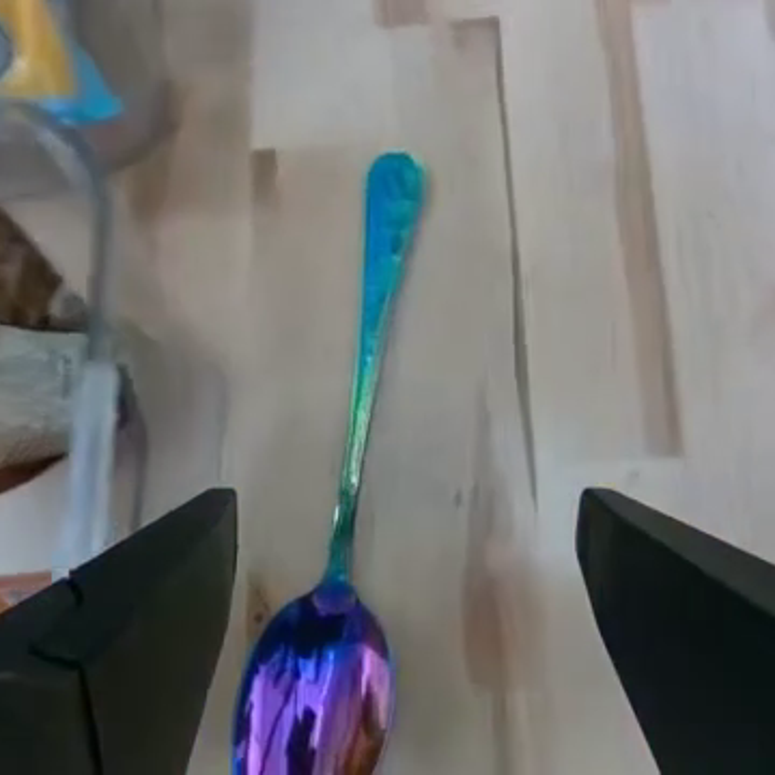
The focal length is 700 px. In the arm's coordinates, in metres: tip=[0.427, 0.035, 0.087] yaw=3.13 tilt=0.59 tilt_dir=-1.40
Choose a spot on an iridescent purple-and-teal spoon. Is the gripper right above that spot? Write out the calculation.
Iridescent purple-and-teal spoon: at (349, 496)
Spot straight below the gripper: (427, 535)
Offset right in the image ≈ -0.023 m
Offset up in the image ≈ 0.012 m
Image right, in the arm's axes = (cos(yaw), sin(yaw)) = (cos(3.13), sin(3.13)) = (-1.000, 0.012)
Image up, in the arm's axes = (-sin(yaw), cos(yaw)) = (-0.012, -1.000)
Move = offset right * image right + offset up * image up = -0.023 * (-1.000, 0.012) + 0.012 * (-0.012, -1.000) = (0.023, -0.012) m
Goal = tip + move = (0.427, 0.035) + (0.023, -0.012) = (0.450, 0.023) m
Distance to move = sqrt(0.023^2 + (-0.012)^2) = 0.026 m
Lined up (within 0.02 m)? 0.026 >= 0.02, so no
